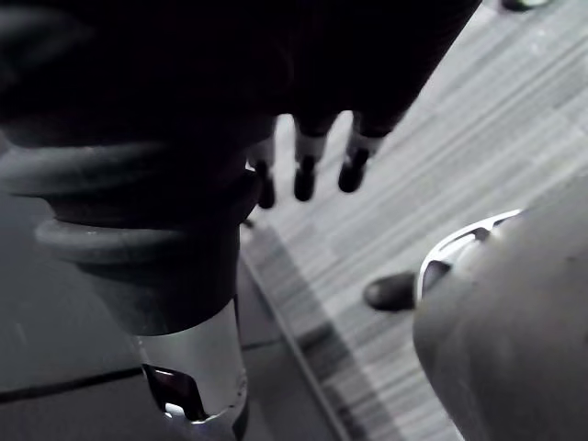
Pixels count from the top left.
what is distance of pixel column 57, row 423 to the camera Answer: 136 mm
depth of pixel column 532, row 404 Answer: 105 mm
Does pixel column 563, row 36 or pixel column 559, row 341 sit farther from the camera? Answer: pixel column 563, row 36
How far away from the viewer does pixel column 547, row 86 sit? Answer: 504 mm
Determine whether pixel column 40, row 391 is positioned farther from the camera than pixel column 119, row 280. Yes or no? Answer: yes
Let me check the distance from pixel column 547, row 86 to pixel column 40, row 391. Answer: 787 mm
